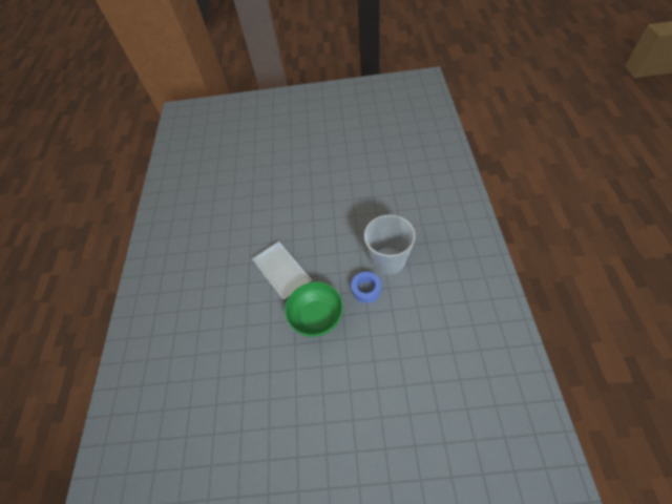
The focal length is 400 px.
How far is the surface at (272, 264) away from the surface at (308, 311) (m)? 0.121m.
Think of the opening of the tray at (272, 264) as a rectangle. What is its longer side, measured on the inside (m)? 0.104m.
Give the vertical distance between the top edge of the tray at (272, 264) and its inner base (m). 0.008m.
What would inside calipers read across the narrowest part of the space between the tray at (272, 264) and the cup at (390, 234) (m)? 0.111m.
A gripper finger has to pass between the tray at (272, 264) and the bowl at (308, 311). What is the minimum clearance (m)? 0.014m.
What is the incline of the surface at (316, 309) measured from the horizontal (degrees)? 0 deg.
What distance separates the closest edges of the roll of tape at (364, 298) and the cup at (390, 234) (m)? 0.013m.
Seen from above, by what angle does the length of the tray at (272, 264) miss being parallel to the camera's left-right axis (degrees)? 53 deg.
